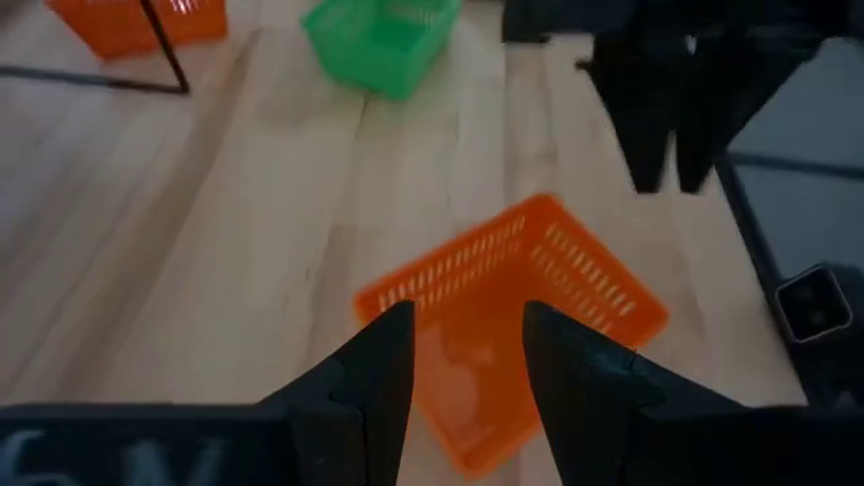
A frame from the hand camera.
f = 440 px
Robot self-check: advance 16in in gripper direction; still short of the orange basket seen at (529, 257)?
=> No.
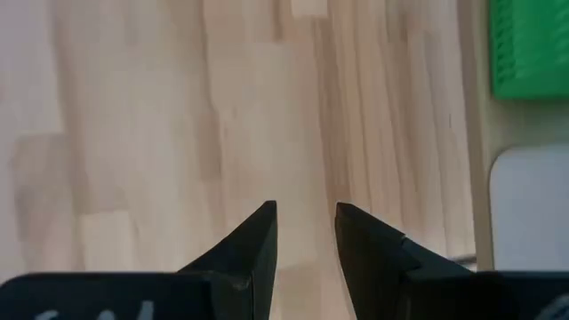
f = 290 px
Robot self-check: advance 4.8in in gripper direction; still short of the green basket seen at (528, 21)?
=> No.
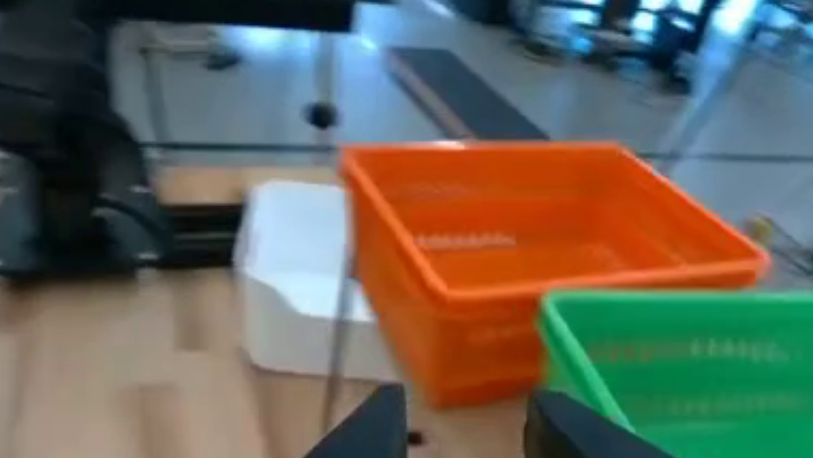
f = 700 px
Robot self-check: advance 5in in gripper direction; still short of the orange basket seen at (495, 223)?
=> Yes.
